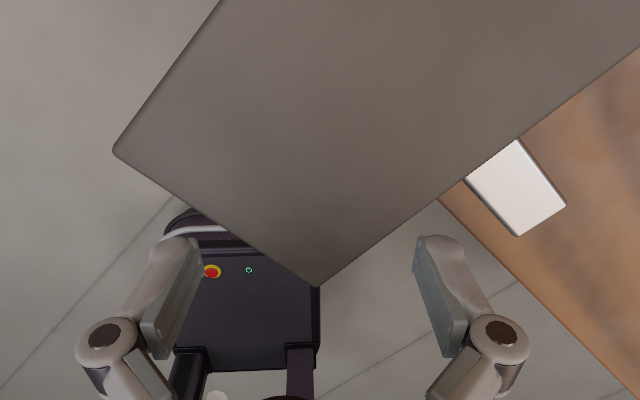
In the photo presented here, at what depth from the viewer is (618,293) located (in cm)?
24.0

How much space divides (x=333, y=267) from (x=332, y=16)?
0.06 m

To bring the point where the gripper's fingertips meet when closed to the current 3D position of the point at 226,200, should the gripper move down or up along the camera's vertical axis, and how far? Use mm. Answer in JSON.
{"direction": "up", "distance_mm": 17}

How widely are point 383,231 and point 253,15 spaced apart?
0.191ft

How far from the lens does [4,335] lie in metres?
1.46

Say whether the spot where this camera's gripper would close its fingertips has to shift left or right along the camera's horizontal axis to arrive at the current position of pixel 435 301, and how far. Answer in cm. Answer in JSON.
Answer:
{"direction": "right", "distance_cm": 3.6}

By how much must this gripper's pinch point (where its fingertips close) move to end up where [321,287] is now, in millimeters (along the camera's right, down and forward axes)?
(10, 325, 1271)

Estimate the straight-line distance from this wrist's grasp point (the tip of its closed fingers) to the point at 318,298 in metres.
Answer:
0.96

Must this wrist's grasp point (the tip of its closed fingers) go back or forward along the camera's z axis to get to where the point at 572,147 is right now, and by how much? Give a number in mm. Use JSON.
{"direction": "forward", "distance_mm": 59}

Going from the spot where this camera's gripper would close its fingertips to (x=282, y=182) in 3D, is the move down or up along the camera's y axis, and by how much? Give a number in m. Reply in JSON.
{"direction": "up", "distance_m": 0.022}

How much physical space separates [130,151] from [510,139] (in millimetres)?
85

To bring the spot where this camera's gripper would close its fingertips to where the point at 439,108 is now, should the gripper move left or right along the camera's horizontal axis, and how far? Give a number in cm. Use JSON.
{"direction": "right", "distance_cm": 2.9}

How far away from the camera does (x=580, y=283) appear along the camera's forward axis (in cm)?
23.3

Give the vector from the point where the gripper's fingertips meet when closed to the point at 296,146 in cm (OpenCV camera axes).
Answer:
(-0.1, -2.9, -4.0)

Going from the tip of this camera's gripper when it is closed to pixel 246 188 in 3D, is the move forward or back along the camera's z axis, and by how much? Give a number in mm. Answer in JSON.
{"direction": "back", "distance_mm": 34}

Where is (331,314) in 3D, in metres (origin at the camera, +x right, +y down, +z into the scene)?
(0.048, 0.477, 1.479)

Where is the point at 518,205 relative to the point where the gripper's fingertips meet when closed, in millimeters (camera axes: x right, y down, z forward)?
(68, -16, -3)

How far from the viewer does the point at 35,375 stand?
63.79 inches

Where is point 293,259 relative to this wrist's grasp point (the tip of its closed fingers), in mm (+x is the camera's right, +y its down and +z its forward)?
(-3, -1, -22)

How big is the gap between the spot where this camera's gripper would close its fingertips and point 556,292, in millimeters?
205
